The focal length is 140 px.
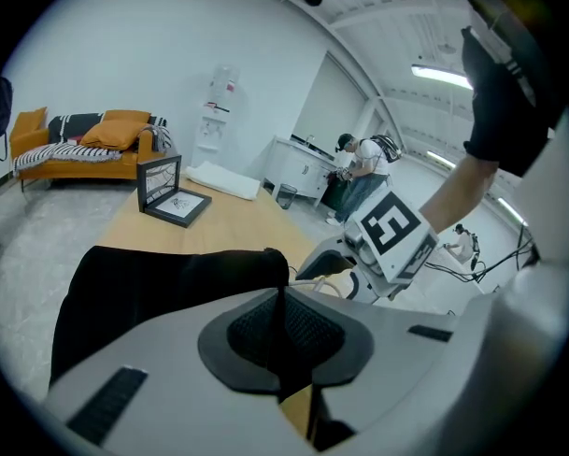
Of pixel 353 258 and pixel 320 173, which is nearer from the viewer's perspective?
pixel 353 258

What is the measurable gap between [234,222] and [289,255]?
159mm

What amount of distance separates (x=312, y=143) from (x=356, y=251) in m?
2.558

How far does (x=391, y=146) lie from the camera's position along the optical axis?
4.124ft

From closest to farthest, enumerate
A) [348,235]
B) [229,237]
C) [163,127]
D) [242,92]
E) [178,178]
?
1. [348,235]
2. [229,237]
3. [178,178]
4. [163,127]
5. [242,92]

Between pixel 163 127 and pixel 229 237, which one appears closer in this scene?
pixel 229 237

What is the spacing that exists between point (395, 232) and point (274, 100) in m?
2.033

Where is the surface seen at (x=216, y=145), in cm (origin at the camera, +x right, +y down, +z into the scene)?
(-67.3, -81.6, 118.8)

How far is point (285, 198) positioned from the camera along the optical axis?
174.6 cm

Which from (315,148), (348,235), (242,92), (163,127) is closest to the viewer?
(348,235)

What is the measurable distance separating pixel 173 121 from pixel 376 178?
235.8 cm

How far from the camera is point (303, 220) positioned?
167.5cm

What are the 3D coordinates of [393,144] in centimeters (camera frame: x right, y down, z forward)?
(126.3, -94.5, 124.2)

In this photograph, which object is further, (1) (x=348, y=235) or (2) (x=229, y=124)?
(2) (x=229, y=124)

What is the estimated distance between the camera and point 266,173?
6.194ft

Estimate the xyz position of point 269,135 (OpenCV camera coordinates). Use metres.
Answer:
(-0.193, -1.226, 1.648)

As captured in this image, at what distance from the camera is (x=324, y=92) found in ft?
5.537

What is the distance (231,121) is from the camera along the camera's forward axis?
1.323 m

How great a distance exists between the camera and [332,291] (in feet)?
0.927

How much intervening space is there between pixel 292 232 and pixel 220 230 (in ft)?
0.682

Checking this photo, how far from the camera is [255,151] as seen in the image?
5.587ft

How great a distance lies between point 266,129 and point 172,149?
1.156 m

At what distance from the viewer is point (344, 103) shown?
77.11 inches
